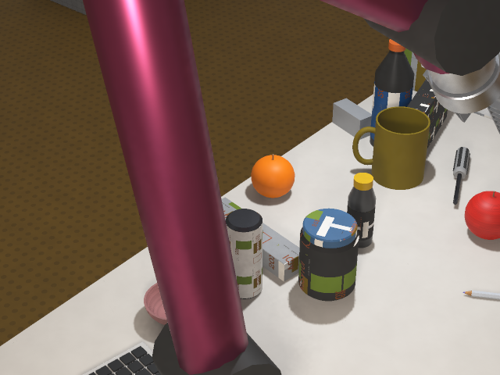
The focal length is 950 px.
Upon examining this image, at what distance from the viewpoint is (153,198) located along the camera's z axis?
0.891 m

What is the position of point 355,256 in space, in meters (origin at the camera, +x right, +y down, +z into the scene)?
(0.152, 0.100, 1.379)

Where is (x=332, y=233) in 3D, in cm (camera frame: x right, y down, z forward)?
(11.7, 6.6, 135.3)

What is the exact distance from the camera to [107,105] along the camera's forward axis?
3.074 metres

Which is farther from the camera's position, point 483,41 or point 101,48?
point 483,41

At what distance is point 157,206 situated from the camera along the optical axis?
35.29 inches

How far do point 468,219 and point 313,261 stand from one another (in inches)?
11.62

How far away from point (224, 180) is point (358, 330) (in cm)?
140.2

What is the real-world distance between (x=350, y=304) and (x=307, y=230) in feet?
0.447

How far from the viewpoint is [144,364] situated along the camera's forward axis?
1284 millimetres

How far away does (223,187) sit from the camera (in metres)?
2.695

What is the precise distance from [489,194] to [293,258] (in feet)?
1.098

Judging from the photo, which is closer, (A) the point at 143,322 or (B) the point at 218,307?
(B) the point at 218,307

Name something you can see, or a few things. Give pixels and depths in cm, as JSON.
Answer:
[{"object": "bottle", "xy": [362, 207], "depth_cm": 146.4}, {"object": "block", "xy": [351, 117], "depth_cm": 176.5}]

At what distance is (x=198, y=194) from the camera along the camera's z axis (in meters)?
0.895

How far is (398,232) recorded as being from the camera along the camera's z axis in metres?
1.543

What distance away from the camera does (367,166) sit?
1698mm
